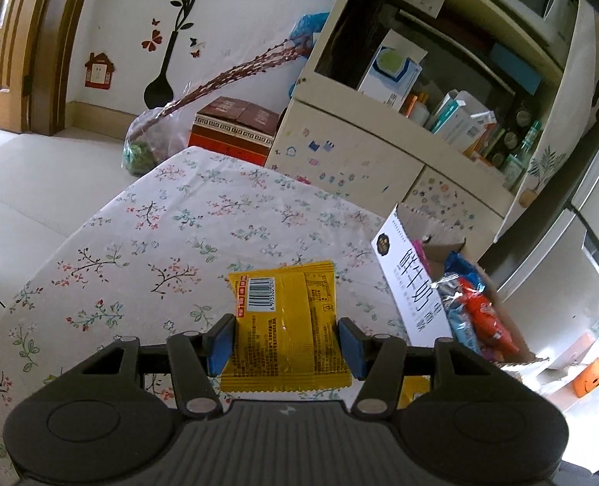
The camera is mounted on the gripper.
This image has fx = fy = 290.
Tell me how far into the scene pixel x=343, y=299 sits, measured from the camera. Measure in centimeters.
around 32.8cm
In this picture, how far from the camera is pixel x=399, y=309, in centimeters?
around 35.7cm
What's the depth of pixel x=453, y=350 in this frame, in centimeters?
around 8.5cm
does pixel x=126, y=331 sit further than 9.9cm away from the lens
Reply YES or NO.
YES
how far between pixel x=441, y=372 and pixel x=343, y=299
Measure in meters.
around 0.259m
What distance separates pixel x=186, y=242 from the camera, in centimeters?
around 30.0cm
